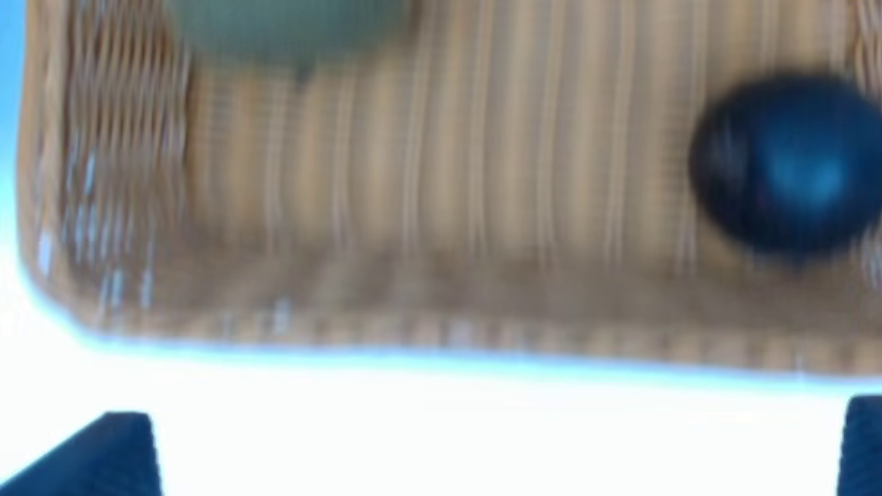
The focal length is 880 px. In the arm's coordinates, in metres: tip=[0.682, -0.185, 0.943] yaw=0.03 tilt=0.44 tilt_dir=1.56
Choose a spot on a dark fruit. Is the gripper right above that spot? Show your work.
Dark fruit: at (797, 158)
Where the gripper would land: (476, 354)
Offset right in the picture ≈ 0.101 m
Offset up in the picture ≈ 0.058 m
Picture right, in the arm's axes = (cos(yaw), sin(yaw)) = (cos(0.03), sin(0.03)) = (1.000, 0.030)
Picture up, in the arm's axes = (-sin(yaw), cos(yaw)) = (-0.030, 1.000)
Move = offset right · picture right + offset up · picture up = 0.101 · (1.000, 0.030) + 0.058 · (-0.030, 1.000) = (0.099, 0.061) m
Goal = tip + move = (0.682, -0.185) + (0.099, 0.061) = (0.781, -0.124) m
Distance to move = √(0.099² + 0.061²) = 0.116 m
Lined up (within 0.02 m)? 0.116 ≥ 0.02, so no
